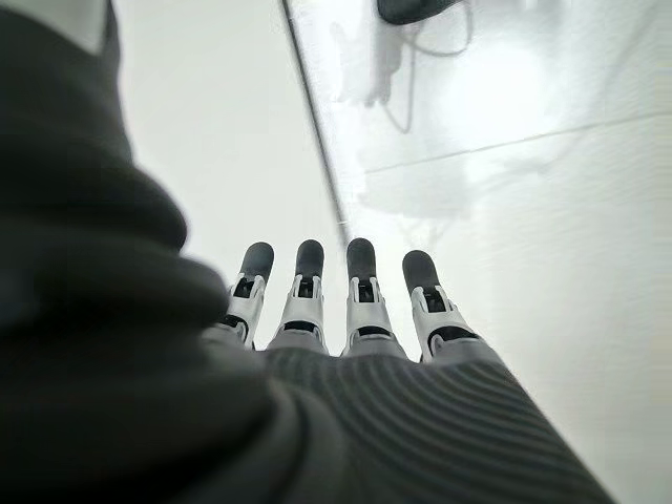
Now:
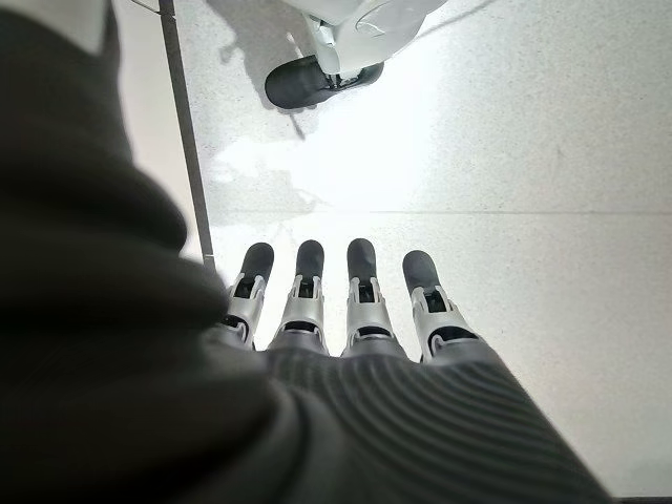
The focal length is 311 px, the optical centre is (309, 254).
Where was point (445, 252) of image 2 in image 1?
[644, 172]
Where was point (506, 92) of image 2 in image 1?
out of view
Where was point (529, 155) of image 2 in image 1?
out of view
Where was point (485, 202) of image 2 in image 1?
out of view
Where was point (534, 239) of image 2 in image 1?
out of view
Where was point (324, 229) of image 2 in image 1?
[466, 172]
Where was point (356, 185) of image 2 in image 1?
[502, 109]
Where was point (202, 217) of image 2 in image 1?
[331, 183]
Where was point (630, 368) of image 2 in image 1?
out of view
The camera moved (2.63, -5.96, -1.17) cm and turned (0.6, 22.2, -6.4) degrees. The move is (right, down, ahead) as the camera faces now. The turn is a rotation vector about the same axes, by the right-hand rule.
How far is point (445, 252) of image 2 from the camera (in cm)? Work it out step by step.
Match in image 1: (644, 172)
Lens distortion: too large to triangulate
Depth by eye ≈ 56.1 cm
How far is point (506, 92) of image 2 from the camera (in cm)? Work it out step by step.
Match in image 1: out of view, so can't triangulate
Depth by eye ≈ 46.1 cm
